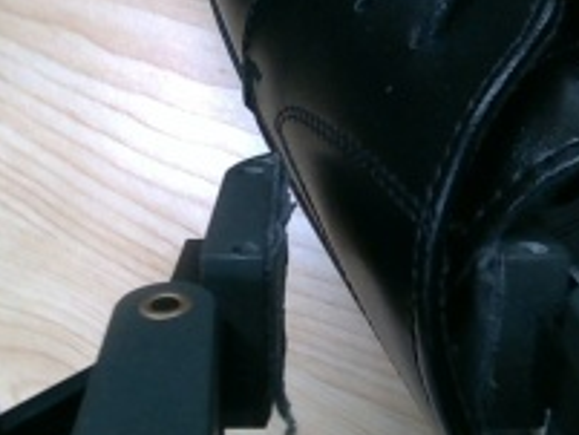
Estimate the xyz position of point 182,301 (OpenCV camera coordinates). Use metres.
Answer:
(-0.012, 0.010, 0.074)

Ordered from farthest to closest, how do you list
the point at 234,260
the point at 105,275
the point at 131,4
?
1. the point at 131,4
2. the point at 105,275
3. the point at 234,260

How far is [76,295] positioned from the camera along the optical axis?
197mm

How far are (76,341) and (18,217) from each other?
0.05m

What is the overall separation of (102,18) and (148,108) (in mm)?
47

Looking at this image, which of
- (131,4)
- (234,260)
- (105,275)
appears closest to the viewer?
(234,260)

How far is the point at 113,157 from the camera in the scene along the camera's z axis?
0.685 ft

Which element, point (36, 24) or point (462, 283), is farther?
point (36, 24)

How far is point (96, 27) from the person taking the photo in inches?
9.05

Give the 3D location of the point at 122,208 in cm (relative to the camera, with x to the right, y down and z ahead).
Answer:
(-5.3, -0.3, 20.2)

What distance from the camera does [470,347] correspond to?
0.08m

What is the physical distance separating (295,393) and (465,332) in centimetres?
9.5

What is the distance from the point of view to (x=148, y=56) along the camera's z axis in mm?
218

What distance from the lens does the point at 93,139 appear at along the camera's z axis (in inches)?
8.41

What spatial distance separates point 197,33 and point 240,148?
5.0 centimetres

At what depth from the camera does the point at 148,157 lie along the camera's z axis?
0.20 metres

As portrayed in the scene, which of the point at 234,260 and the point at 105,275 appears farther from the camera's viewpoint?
the point at 105,275

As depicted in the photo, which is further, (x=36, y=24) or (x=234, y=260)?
(x=36, y=24)

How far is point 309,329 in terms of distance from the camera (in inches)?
6.78

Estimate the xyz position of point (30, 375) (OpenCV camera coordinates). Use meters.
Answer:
(-0.077, 0.047, 0.192)

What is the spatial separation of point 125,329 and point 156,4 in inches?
7.18

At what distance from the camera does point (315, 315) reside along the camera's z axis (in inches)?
6.81
